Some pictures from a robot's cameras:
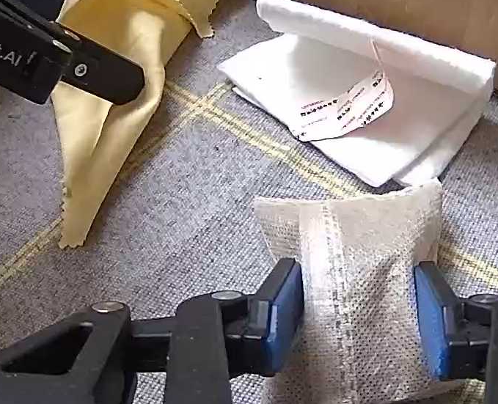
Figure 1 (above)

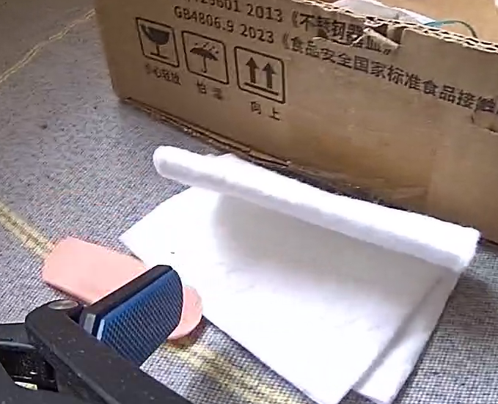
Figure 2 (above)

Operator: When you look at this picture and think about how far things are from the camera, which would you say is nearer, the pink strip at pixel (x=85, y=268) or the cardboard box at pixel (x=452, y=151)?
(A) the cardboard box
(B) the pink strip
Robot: (A) the cardboard box
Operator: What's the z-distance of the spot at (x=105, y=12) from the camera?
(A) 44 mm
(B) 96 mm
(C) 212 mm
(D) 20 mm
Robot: (C) 212 mm
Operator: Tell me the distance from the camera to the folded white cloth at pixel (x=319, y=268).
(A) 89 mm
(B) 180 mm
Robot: (B) 180 mm
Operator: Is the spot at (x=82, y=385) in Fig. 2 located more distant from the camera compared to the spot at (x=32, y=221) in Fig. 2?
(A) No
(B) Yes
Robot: (A) No
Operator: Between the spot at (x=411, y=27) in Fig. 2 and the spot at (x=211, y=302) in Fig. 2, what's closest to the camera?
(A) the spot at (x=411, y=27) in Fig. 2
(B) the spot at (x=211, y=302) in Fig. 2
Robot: (A) the spot at (x=411, y=27) in Fig. 2
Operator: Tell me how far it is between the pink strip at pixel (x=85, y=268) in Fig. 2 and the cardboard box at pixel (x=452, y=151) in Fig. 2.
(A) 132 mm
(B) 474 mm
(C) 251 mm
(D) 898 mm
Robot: (A) 132 mm
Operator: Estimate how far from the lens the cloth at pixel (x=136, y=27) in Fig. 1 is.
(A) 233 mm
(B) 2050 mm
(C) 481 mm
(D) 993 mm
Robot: (A) 233 mm
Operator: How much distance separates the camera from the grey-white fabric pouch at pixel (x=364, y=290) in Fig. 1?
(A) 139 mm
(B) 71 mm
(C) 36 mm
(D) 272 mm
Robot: (A) 139 mm
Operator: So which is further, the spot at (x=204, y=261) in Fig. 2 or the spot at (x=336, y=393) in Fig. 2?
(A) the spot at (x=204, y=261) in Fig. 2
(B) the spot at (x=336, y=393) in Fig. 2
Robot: (A) the spot at (x=204, y=261) in Fig. 2
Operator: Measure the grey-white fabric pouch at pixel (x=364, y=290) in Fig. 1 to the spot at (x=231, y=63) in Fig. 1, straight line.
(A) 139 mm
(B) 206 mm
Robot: (A) 139 mm
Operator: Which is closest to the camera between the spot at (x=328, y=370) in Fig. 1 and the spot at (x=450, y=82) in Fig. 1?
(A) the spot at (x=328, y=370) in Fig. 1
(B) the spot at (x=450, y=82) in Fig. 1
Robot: (A) the spot at (x=328, y=370) in Fig. 1
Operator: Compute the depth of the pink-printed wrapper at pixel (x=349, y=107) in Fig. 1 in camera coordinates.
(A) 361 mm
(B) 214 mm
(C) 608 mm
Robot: (B) 214 mm
